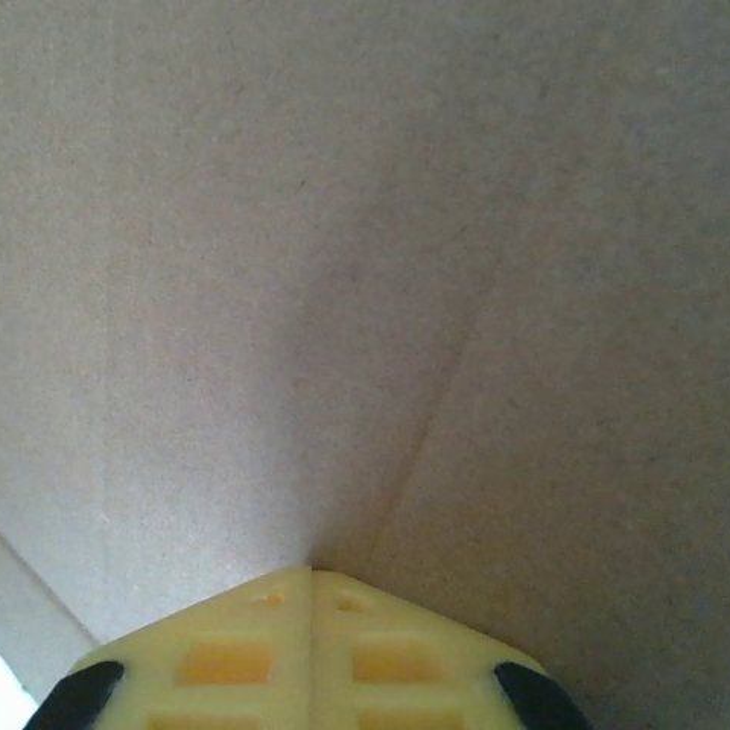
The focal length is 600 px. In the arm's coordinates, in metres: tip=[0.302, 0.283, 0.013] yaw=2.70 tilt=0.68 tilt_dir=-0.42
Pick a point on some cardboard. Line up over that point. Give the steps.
Cardboard: at (402, 295)
Going straight down, the gripper lands at: (321, 592)
Gap right in the image ≈ 0.011 m
Gap up in the image ≈ 0.052 m
Image right, in the arm's axes = (cos(yaw), sin(yaw)) = (cos(2.70), sin(2.70)) = (-0.904, 0.427)
Image up, in the arm's axes = (-sin(yaw), cos(yaw)) = (-0.427, -0.904)
Move = gap right × image right + gap up × image up = 0.011 × (-0.904, 0.427) + 0.052 × (-0.427, -0.904) = (-0.032, -0.042) m
New position = tip + move = (0.302, 0.283) + (-0.032, -0.042) = (0.270, 0.241) m
Distance to move = √((-0.032)² + (-0.042)²) = 0.053 m
Lined up to begin with (within 0.02 m)? 0.053 ≥ 0.02, so no
